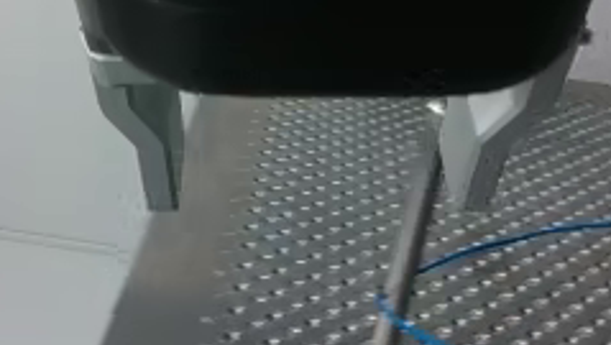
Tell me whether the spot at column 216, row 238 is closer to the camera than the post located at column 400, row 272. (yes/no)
no
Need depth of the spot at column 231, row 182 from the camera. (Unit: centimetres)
52.3 centimetres
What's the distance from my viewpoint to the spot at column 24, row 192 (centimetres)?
144.5 centimetres
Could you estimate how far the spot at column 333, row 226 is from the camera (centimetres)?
49.6 centimetres
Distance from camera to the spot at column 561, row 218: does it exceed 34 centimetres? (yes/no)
yes
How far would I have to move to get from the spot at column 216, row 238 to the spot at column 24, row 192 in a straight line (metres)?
1.091 metres
